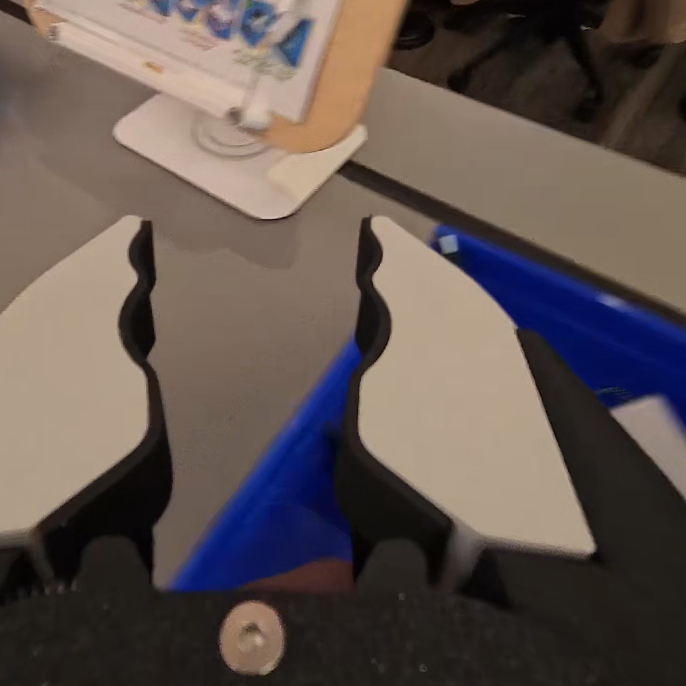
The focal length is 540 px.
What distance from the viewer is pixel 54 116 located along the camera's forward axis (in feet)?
1.700

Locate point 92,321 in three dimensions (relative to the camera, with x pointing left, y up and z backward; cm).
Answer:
(4.3, 0.4, -8.6)

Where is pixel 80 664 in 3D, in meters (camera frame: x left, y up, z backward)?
(0.024, -0.027, -0.049)

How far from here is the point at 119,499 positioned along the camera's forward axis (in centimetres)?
6.8

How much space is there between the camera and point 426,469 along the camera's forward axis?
2.93 inches

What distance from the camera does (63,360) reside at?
0.259 ft

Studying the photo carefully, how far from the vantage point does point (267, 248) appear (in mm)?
454

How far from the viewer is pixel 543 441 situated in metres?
0.080

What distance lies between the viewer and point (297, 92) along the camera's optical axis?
33.8 centimetres

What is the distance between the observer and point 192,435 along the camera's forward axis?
369 mm

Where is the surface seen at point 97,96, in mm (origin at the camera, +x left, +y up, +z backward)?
(280, 280, -540)

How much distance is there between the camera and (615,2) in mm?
1304
